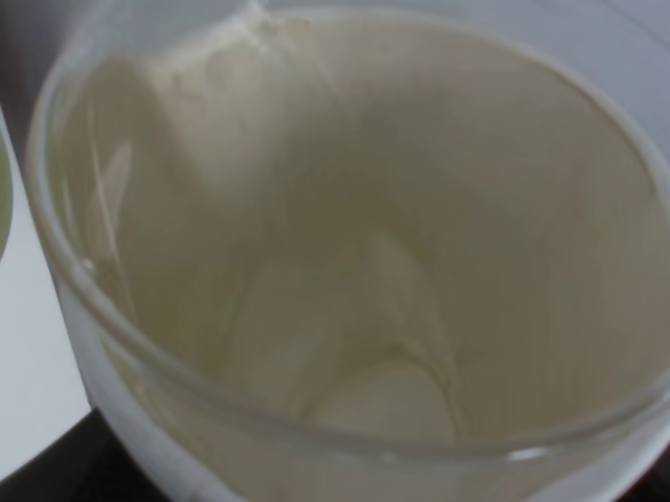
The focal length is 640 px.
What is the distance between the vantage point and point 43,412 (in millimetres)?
234

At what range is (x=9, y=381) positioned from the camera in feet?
0.734

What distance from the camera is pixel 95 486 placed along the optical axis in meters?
0.086

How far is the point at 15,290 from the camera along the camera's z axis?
0.224 m

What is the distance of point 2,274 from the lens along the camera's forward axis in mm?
221

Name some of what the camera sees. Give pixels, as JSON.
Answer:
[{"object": "paper cup", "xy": [345, 261]}]

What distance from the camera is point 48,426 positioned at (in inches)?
9.24
